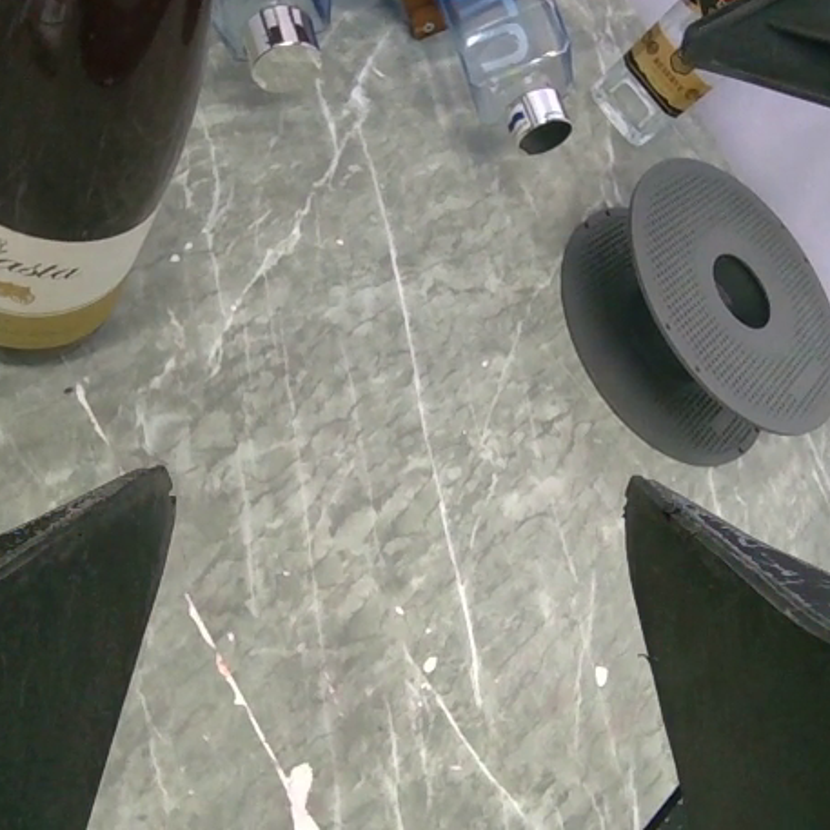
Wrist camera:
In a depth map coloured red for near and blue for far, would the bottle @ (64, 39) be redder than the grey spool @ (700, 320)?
yes
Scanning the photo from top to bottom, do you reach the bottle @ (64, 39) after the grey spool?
no
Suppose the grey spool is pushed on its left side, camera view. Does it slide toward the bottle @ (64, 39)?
no
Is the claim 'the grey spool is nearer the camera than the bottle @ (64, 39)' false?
yes
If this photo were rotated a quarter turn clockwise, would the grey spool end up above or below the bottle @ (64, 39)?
below
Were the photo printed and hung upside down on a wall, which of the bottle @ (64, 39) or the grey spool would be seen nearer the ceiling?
the grey spool
